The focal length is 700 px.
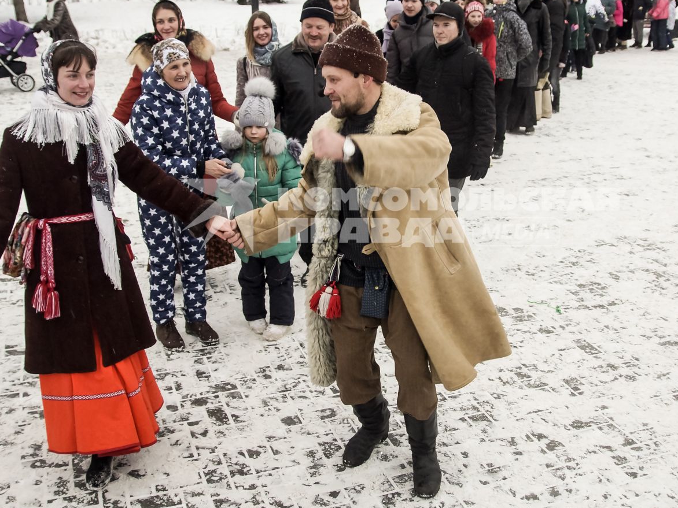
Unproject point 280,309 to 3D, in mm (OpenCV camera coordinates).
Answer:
(-388, 369, 4772)

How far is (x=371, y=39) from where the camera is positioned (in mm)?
2751

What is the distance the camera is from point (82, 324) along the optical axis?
3.18m

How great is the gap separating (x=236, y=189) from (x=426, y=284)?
1962 mm

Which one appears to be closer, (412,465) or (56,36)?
(412,465)

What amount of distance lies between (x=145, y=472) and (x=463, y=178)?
3.28 m

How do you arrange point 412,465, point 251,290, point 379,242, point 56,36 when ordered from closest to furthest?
point 379,242 < point 412,465 < point 251,290 < point 56,36

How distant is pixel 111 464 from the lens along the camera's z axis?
352 cm

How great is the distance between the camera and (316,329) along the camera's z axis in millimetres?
3233

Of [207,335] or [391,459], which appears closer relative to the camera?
[391,459]

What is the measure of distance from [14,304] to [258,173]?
2.15m

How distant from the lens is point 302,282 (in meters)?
5.59

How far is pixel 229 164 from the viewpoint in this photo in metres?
4.47

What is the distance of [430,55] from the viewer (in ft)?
18.7

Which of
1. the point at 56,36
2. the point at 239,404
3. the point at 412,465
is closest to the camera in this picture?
the point at 412,465

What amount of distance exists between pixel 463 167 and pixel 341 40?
2845 millimetres

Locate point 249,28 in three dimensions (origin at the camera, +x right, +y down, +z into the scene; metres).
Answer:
(-0.67, -1.69, 5.21)

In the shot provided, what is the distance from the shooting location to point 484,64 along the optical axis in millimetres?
5338

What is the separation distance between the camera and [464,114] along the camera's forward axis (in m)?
5.48

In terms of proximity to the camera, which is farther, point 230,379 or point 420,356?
point 230,379

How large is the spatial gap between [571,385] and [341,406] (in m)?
1.35

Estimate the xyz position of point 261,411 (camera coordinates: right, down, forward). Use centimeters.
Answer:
(-42, 86, 396)

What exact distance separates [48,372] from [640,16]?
1977cm
